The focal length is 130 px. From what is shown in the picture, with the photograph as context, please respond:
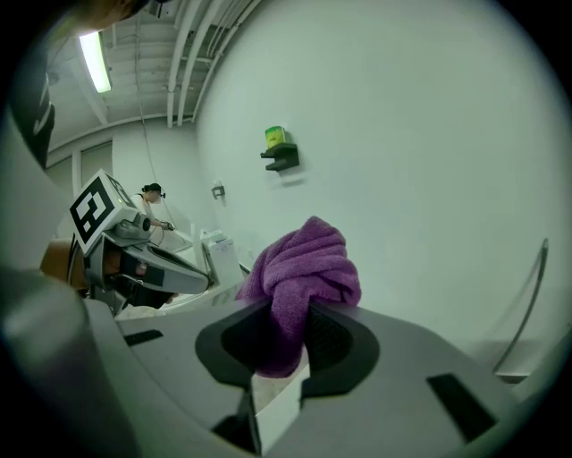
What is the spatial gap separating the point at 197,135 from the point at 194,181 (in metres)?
0.873

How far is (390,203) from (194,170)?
2.867 meters

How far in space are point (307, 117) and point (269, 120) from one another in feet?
0.907

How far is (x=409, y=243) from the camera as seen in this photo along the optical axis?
0.367m

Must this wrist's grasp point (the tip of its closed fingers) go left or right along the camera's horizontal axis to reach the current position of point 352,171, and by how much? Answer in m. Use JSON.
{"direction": "right", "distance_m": 0.242}

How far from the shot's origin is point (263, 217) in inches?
38.55

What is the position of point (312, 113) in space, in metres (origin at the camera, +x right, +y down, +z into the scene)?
(0.104, -0.488, 0.461)

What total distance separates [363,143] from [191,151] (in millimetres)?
2872

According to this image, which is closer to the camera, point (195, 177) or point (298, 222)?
point (298, 222)

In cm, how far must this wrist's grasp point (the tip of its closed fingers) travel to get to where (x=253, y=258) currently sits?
133.4

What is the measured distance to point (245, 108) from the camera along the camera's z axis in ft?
2.456

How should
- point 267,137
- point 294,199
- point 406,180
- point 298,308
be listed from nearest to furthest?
point 298,308 < point 406,180 < point 267,137 < point 294,199

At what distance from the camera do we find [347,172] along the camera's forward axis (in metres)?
0.457

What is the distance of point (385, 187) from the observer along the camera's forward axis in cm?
37.9

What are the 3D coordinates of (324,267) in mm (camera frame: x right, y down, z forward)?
(30, 29, 103)

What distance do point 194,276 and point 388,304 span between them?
27.79 inches

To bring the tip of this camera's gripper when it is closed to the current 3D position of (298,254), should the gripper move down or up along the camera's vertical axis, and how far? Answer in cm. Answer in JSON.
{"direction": "up", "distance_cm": 3.2}

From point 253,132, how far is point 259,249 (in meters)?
0.916

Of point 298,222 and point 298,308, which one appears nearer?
point 298,308

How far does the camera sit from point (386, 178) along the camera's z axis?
368 millimetres

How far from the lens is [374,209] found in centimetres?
43.1

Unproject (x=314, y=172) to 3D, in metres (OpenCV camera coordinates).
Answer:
(0.116, -0.251, 0.559)

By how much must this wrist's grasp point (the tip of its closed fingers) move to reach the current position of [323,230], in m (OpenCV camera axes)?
(0.038, -0.053, 0.010)

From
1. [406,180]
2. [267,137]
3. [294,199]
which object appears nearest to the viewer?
[406,180]

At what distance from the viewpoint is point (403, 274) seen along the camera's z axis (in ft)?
1.324

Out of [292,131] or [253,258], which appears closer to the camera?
[292,131]

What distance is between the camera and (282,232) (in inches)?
33.96
